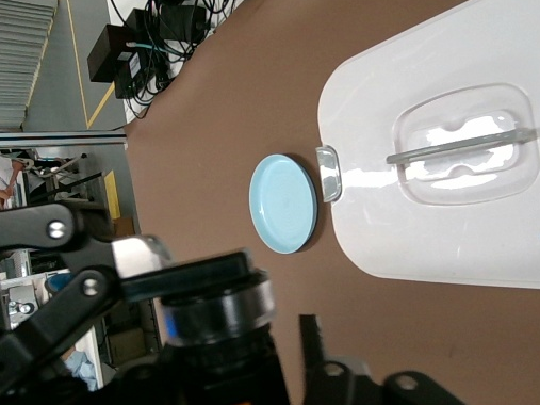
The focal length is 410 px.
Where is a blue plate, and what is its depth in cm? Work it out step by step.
Location: (283, 206)
Opposite edges: (283, 156), (283, 253)
Span in the image = 253 - 156 = 97 px
Physical span ≈ 18.0 cm
Depth = focal length · physical span / span in the image = 410 · 18.0 / 97 = 76.1 cm
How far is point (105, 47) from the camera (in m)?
1.147
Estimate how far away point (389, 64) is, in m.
0.400
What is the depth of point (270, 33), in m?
0.767
